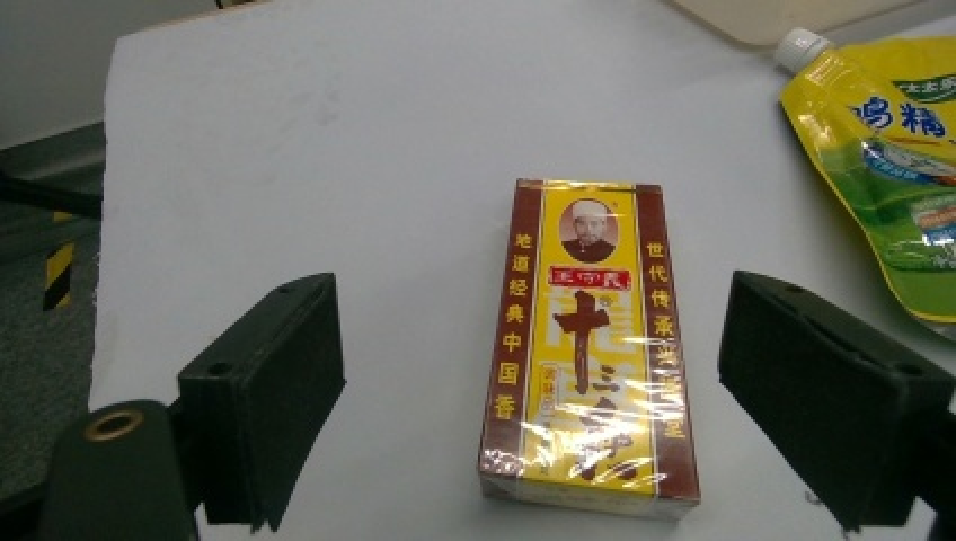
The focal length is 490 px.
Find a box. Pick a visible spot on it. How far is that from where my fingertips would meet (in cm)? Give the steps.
Where the fingertips would meet: at (520, 303), depth ≈ 11.4 cm
Box: at (585, 433), depth ≈ 13.7 cm
Forward = object depth − fingertip depth = 13.7 − 11.4 = 2.3 cm
Right of the fingertips ≈ 2.0 cm
Down from the fingertips ≈ 3.8 cm
Total distance = √(forward² + right² + down²) = √(2.3² + 2.0² + 3.8²) = 4.9 cm
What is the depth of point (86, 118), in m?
1.223
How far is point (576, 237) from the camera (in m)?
0.182
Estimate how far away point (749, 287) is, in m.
0.088
